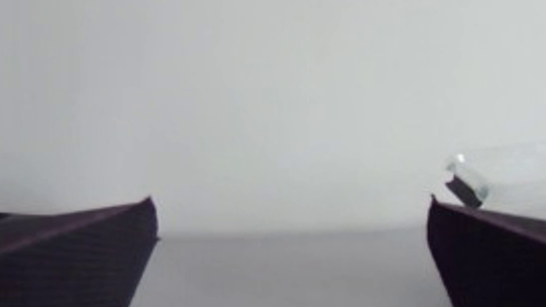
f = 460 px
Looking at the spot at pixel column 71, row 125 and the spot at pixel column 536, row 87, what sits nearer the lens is the spot at pixel column 536, row 87.
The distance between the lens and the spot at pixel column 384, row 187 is 80.2 cm.
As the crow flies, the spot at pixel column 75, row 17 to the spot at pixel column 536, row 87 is 90.5 cm.
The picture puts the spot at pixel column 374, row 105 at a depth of 78.1 cm.
